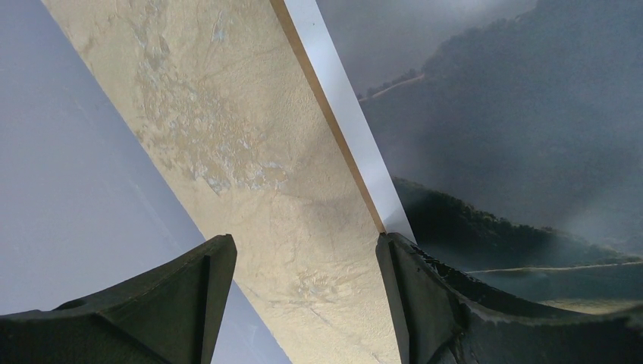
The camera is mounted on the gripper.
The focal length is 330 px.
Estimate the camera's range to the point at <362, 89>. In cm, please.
12.5
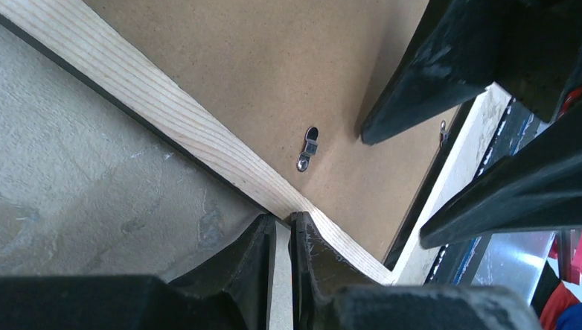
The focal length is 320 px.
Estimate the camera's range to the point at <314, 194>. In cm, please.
16.9
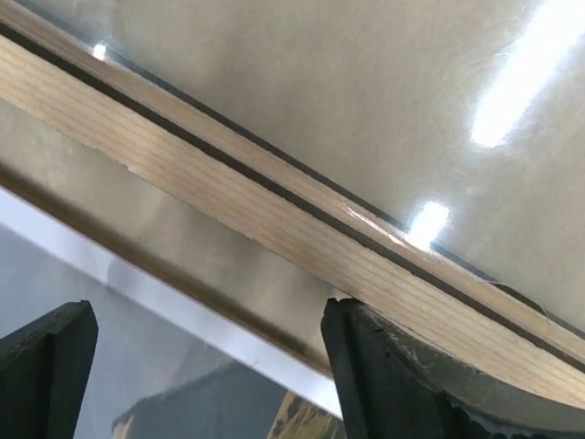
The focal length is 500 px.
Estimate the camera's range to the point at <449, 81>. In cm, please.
13.4
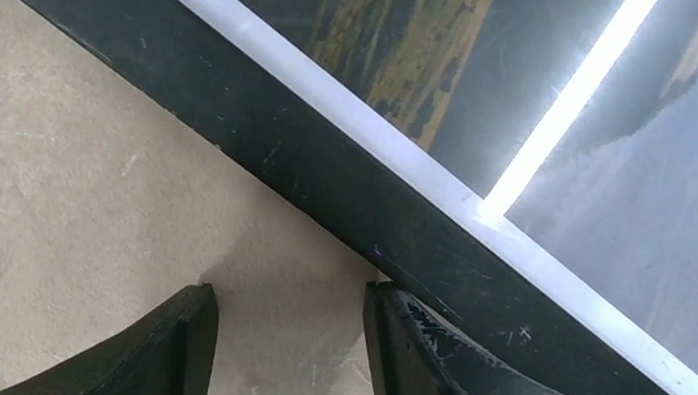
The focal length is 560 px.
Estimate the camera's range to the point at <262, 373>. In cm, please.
15.6
